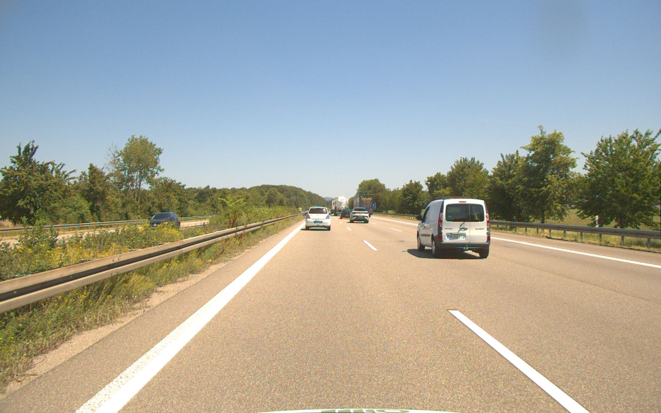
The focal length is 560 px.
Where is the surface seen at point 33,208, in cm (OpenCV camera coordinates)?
(-2720, 48, 5008)

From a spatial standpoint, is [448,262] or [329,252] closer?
[448,262]

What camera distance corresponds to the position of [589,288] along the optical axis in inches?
432

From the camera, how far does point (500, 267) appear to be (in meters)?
14.6

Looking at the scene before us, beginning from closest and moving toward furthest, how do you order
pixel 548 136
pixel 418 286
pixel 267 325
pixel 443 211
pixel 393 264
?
pixel 267 325, pixel 418 286, pixel 393 264, pixel 443 211, pixel 548 136

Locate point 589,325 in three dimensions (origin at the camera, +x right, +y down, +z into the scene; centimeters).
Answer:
(341, 157, 746)

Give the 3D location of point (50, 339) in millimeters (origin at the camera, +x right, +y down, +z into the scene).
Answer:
(-3086, 1400, 5999)

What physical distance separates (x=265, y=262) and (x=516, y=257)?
8058 millimetres

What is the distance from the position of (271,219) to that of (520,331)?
97.2 feet

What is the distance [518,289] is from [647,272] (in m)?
5.25

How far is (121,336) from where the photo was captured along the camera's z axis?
6.49 m

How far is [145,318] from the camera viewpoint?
7.61 metres

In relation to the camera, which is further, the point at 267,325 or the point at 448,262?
the point at 448,262

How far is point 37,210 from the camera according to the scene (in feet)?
166

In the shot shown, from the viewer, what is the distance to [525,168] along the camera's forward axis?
149 ft

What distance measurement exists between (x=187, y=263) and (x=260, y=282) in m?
2.53

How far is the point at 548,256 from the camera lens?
18.3m

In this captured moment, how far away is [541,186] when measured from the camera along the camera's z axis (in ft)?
143

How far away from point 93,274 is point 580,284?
30.4 ft

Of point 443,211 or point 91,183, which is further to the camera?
point 91,183

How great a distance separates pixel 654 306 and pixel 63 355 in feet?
28.2

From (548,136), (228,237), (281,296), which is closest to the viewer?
(281,296)

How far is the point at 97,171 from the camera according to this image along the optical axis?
62.1 metres
